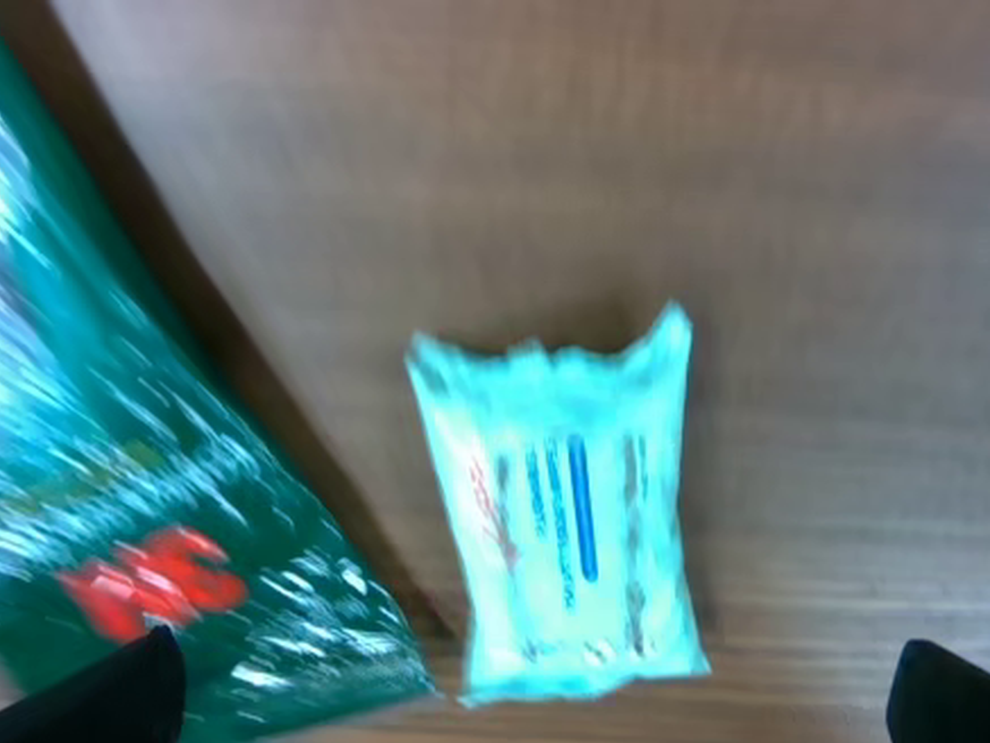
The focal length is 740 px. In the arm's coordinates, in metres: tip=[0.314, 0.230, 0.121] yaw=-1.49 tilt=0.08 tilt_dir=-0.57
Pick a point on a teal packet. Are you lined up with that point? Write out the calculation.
Teal packet: pixel (551, 426)
Where the gripper would land: (519, 386)
Error right in the image: about 0.008 m
Error up in the image: about -0.009 m
Image right, in the arm's axes = (cos(yaw), sin(yaw)) = (cos(-1.49), sin(-1.49)) = (0.081, -0.997)
Image up, in the arm's axes = (-sin(yaw), cos(yaw)) = (0.997, 0.081)
Move = error right * image right + error up * image up = 0.008 * (0.081, -0.997) + (-0.009) * (0.997, 0.081) = (-0.008, -0.009) m
Goal = tip + move = (0.314, 0.230) + (-0.008, -0.009) = (0.306, 0.221) m
Length of the move = sqrt((-0.008)^2 + (-0.009)^2) = 0.012 m
Lined up (within 0.02 m)? 0.012 < 0.02, so yes
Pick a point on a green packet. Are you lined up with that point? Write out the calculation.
Green packet: pixel (73, 483)
Where the gripper would land: (519, 386)
Error right in the image: about -0.131 m
Error up in the image: about -0.033 m
Image right, in the arm's axes = (cos(yaw), sin(yaw)) = (cos(-1.49), sin(-1.49)) = (0.081, -0.997)
Image up, in the arm's axes = (-sin(yaw), cos(yaw)) = (0.997, 0.081)
Move = error right * image right + error up * image up = -0.131 * (0.081, -0.997) + (-0.033) * (0.997, 0.081) = (-0.044, 0.128) m
Goal = tip + move = (0.314, 0.230) + (-0.044, 0.128) = (0.270, 0.358) m
Length of the move = sqrt((-0.044)^2 + 0.128^2) = 0.135 m
Lined up (within 0.02 m)? 0.135 >= 0.02, so no
